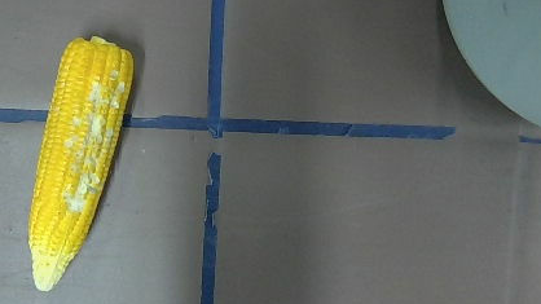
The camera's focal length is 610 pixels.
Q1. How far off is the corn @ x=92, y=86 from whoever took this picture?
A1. 0.424m

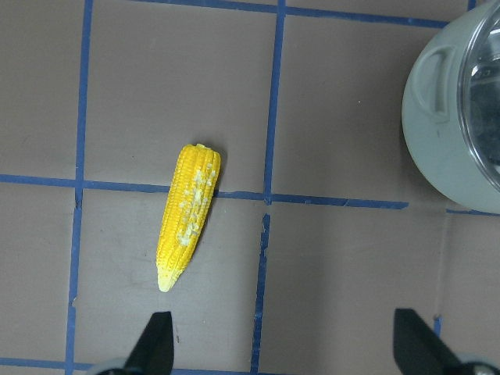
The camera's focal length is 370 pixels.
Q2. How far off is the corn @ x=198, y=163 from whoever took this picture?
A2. 0.428m

